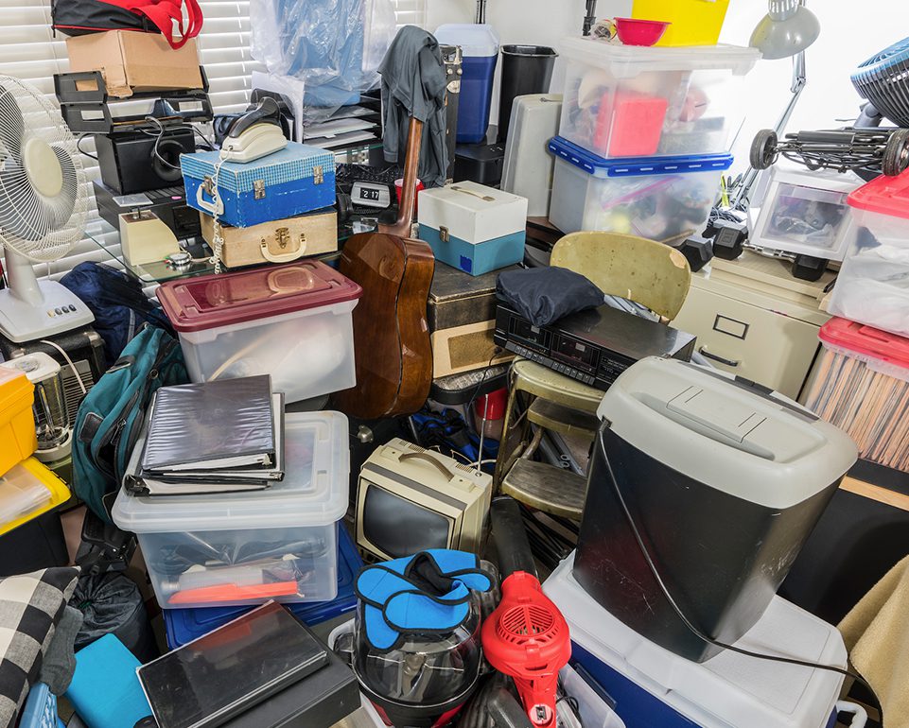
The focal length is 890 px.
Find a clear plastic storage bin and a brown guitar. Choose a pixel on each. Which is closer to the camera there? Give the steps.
Clear plastic storage bin: at (252, 528), depth ≈ 170.2 cm
Brown guitar: at (392, 311), depth ≈ 209.7 cm
Compare the depths: 170.2 < 209.7
Answer: clear plastic storage bin
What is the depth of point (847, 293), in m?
1.838
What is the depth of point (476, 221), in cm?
213.4
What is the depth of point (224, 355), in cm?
195.2
